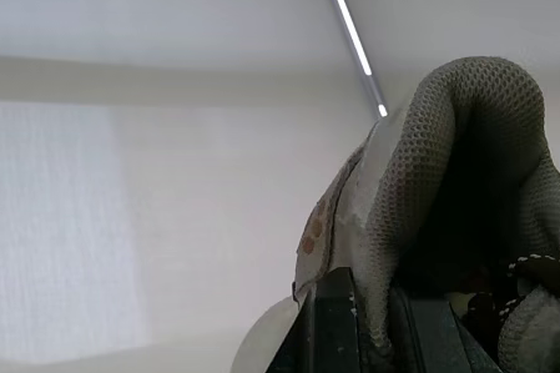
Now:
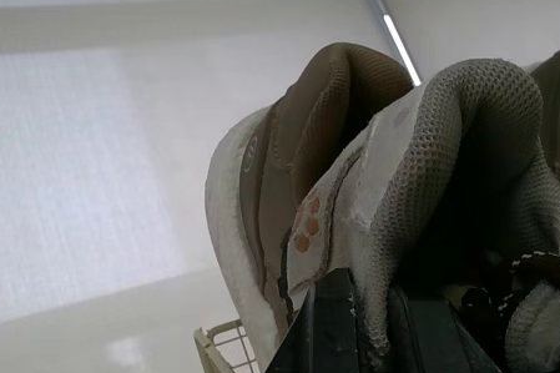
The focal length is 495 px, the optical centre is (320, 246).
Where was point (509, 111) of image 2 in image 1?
on the gripper
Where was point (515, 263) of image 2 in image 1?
on the gripper
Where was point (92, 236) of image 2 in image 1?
[60, 304]
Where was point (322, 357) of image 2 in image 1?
on the gripper
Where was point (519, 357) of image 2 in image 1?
on the gripper
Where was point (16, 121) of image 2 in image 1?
out of view
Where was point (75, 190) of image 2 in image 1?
[48, 253]
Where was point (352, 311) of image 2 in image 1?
on the gripper
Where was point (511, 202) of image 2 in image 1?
on the gripper
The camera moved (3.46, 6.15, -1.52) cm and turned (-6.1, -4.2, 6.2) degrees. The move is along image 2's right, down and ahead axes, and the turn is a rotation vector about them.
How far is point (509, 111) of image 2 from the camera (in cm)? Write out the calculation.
In image 1: it moves with the camera, so can't triangulate
Depth by eye ≈ 8.5 cm
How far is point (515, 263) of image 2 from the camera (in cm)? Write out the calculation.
In image 1: it moves with the camera, so can't triangulate
Depth by eye ≈ 8.3 cm
